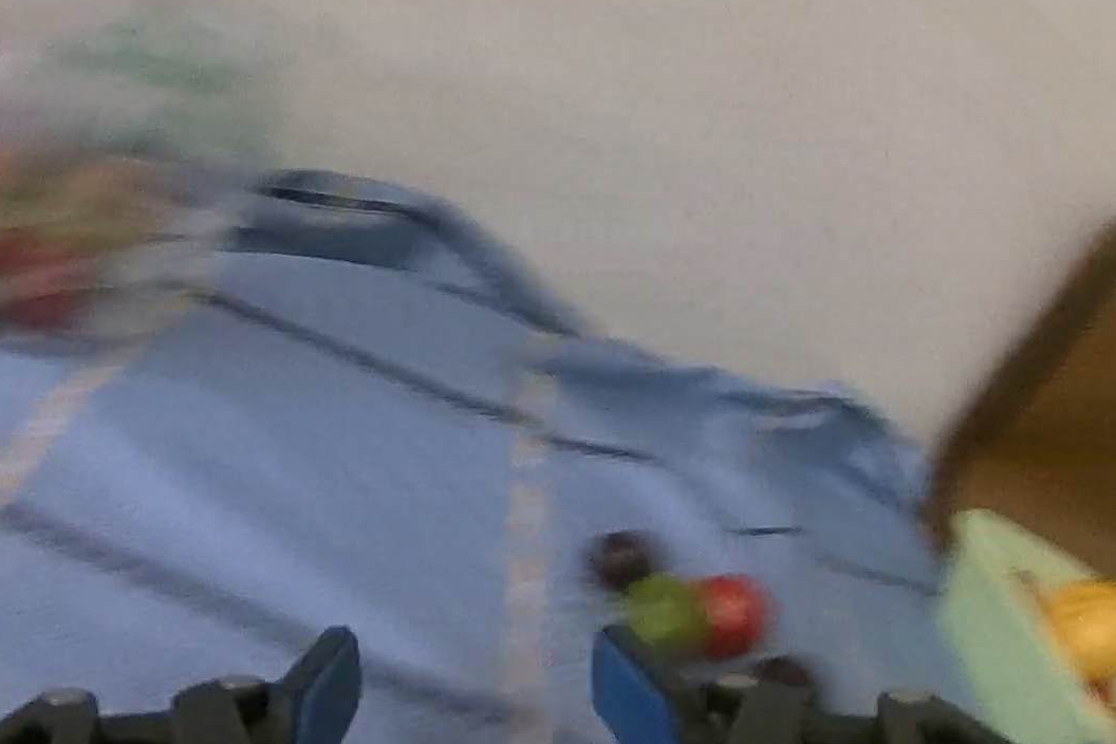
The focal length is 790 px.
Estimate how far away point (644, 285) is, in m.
0.403
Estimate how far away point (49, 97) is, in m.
0.208
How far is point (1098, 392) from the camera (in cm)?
42.1
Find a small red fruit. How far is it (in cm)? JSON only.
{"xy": [735, 606], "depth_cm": 23.9}
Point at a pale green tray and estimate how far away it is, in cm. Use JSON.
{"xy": [1035, 702], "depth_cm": 26.1}
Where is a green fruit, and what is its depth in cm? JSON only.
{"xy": [665, 606], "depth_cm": 22.8}
